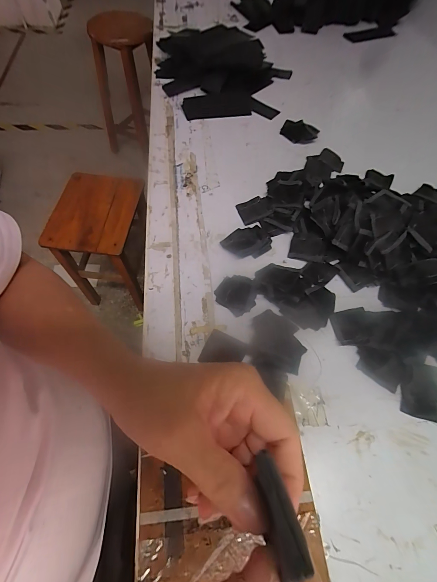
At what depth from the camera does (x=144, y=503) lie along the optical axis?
0.280m

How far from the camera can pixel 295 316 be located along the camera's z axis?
1.277ft

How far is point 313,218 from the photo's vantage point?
1.445 feet

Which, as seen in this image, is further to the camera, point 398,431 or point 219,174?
point 219,174

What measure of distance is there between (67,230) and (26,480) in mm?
763

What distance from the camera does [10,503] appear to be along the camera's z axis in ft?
0.702

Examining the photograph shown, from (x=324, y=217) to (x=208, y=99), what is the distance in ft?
1.471

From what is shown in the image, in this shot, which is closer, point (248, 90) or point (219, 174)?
point (219, 174)

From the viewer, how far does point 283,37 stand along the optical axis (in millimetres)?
877

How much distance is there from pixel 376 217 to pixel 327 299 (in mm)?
140

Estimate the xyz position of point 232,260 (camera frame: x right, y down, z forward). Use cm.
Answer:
(2.2, -4.8, 43.5)

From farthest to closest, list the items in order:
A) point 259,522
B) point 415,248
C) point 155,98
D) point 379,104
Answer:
point 379,104
point 155,98
point 415,248
point 259,522

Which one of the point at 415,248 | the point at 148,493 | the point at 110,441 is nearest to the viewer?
the point at 148,493

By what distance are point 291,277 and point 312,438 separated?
0.211 m

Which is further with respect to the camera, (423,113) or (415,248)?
(423,113)

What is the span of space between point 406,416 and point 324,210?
0.309m

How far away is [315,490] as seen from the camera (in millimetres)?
301

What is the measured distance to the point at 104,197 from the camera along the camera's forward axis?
91.1 cm

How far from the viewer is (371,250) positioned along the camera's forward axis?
0.396 metres

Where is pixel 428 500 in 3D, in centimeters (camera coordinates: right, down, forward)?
(23.0, 23.0, 30.2)

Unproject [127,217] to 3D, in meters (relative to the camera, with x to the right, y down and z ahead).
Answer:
(-0.288, -0.232, 0.869)

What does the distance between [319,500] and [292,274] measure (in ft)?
0.906

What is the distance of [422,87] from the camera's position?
0.729 metres
